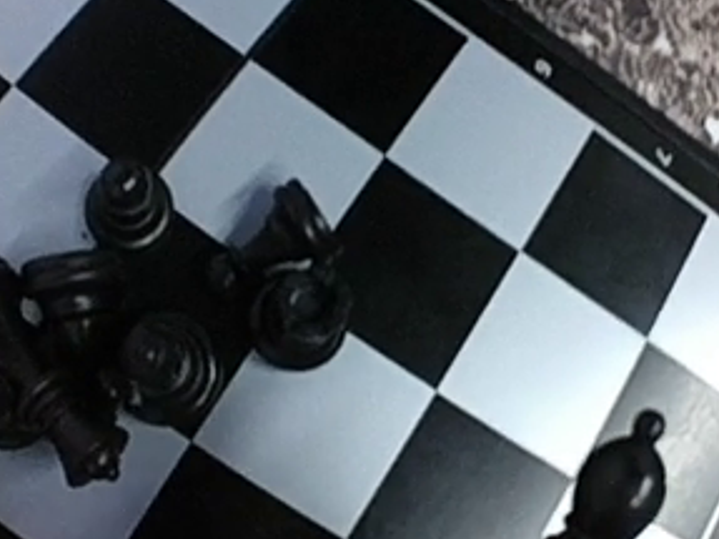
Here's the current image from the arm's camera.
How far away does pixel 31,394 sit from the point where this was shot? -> Maybe 12.4 centimetres.
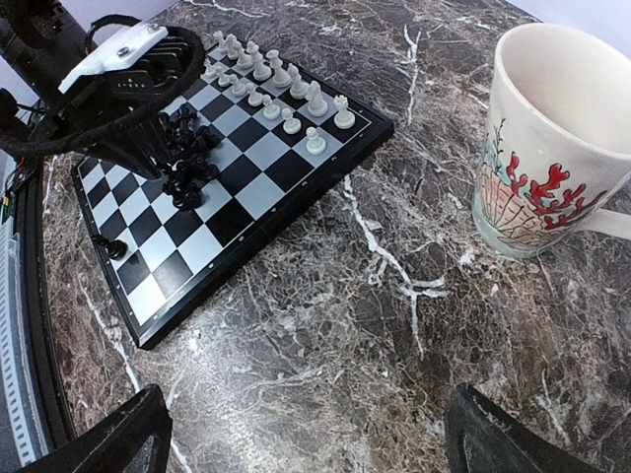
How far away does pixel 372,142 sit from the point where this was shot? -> Maybe 26.7 centimetres.
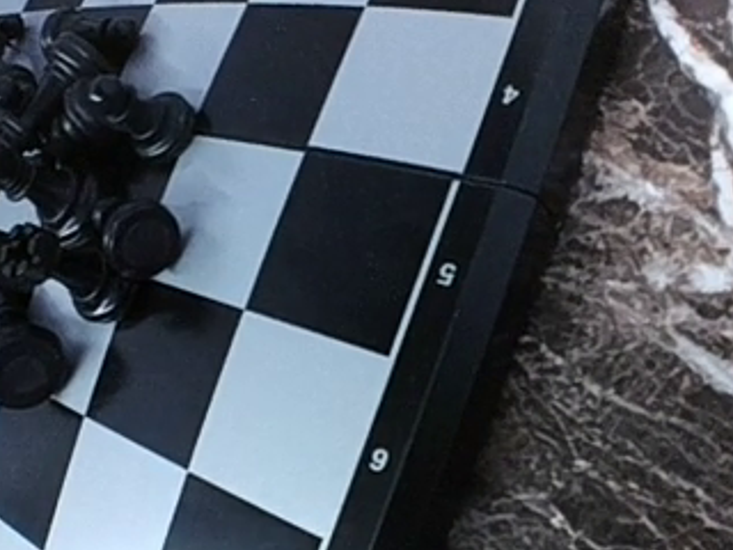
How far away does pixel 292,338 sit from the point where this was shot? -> Maybe 13.6 centimetres.
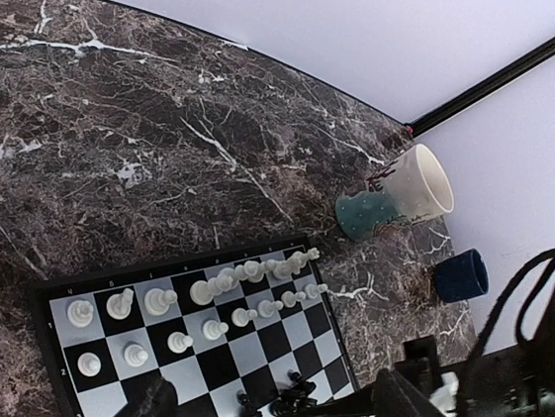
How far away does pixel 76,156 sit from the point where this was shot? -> Maybe 25.2 centimetres.
